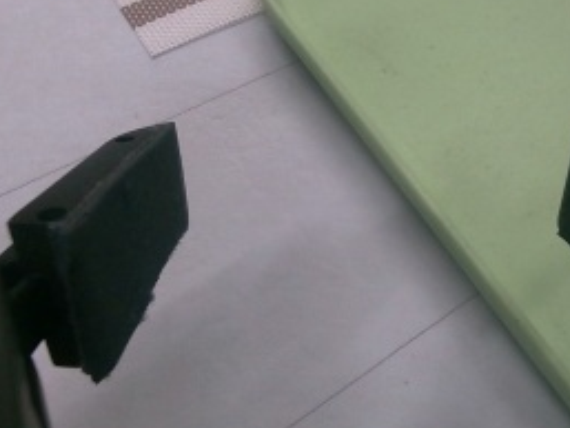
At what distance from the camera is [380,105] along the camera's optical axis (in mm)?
147

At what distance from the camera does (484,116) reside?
0.466 ft

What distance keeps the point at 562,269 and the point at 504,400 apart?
0.129ft

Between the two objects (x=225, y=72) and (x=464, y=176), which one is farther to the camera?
(x=225, y=72)

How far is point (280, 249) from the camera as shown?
0.14 meters

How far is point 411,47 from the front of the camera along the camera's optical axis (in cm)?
15.4

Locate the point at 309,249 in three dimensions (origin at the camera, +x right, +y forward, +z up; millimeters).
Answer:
(7, 134, -10)

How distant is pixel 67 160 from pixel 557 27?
163mm

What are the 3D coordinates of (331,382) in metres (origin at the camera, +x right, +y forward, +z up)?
(0.012, 0.121, -0.042)

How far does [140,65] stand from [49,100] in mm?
29

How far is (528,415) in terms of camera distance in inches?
4.49

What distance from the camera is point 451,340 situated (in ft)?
0.40

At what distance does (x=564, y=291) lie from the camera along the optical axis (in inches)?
4.85

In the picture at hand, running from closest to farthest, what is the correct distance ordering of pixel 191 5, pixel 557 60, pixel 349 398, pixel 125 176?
pixel 125 176
pixel 349 398
pixel 557 60
pixel 191 5

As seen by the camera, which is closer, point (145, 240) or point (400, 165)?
point (145, 240)

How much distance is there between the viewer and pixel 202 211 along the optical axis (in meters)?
0.14

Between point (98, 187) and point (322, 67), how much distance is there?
87 mm

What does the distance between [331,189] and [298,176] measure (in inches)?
0.42

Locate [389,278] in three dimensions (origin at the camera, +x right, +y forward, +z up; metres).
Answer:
(0.029, 0.130, -0.017)

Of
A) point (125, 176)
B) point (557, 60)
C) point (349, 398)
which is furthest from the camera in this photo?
point (557, 60)

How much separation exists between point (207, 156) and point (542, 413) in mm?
114

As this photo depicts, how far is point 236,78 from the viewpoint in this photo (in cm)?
15.7
